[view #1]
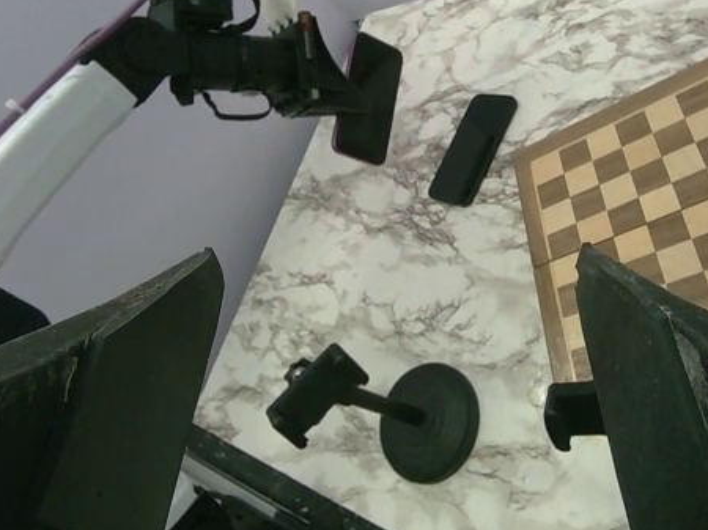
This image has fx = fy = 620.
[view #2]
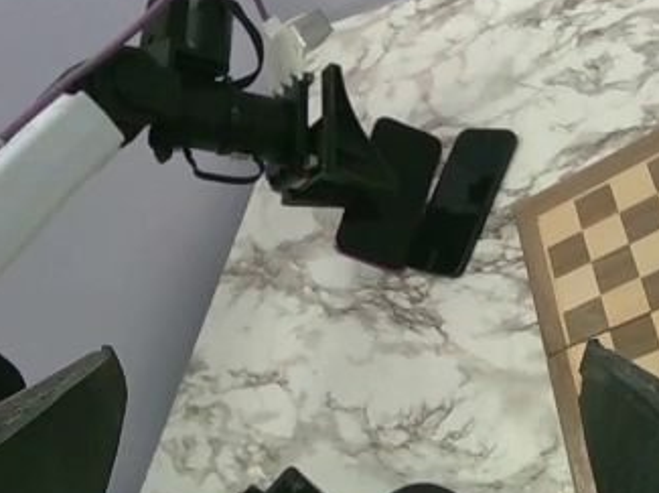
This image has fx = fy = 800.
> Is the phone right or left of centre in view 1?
Right
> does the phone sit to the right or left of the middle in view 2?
Right
